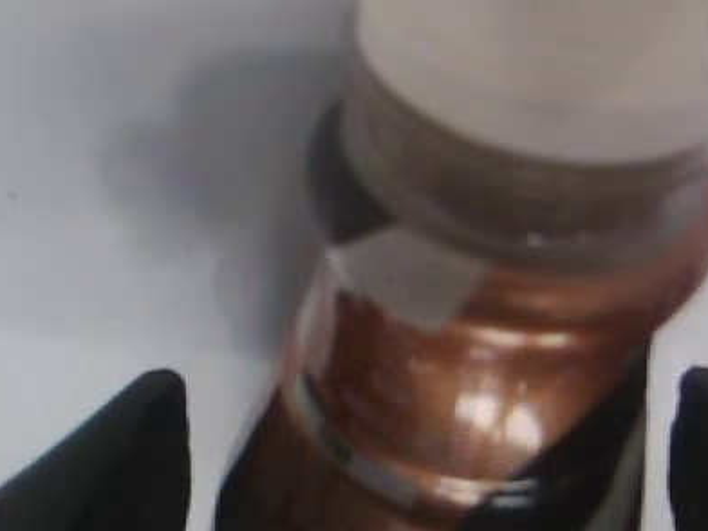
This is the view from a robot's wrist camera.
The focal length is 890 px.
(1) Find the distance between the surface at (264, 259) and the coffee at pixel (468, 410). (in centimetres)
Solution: 5.6 cm
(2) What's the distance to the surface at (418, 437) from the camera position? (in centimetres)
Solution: 8.4 cm
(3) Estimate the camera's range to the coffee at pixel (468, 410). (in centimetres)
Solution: 8.0 cm
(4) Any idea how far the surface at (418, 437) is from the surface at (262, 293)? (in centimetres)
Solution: 5.5 cm
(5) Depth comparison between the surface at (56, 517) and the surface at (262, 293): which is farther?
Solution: the surface at (262, 293)
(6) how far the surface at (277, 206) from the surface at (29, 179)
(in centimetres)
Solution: 3.3 cm
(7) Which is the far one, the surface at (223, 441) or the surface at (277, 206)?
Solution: the surface at (223, 441)
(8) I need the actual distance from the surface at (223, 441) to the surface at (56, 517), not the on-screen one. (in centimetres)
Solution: 7.5 cm
